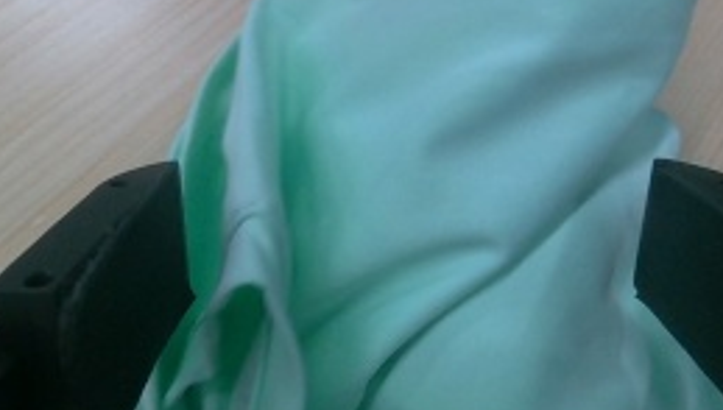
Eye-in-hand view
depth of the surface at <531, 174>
~85 mm
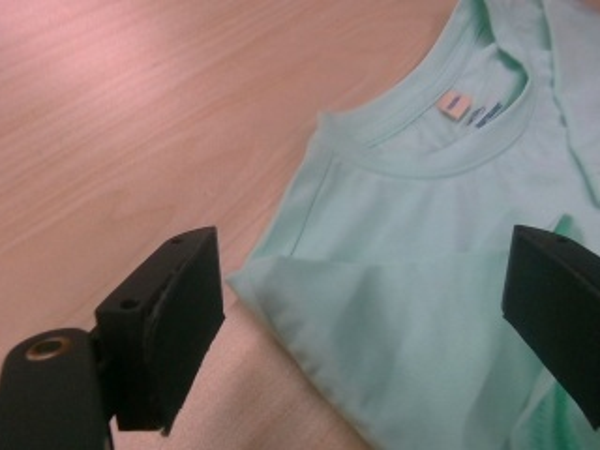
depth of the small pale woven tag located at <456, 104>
~196 mm
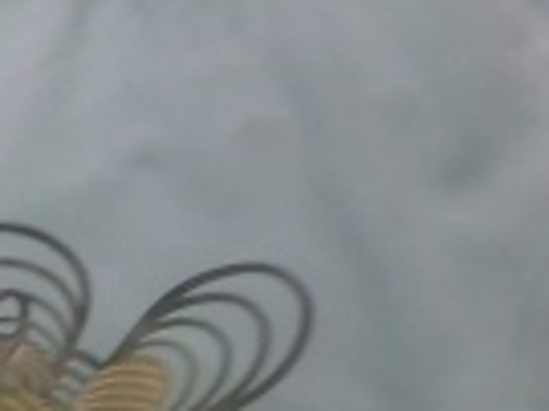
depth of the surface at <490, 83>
~178 mm
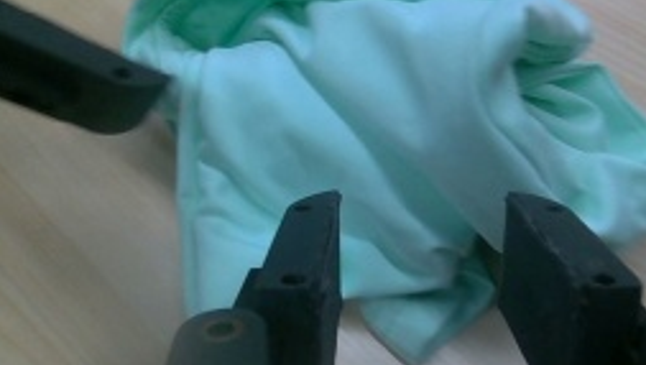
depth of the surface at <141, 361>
~159 mm
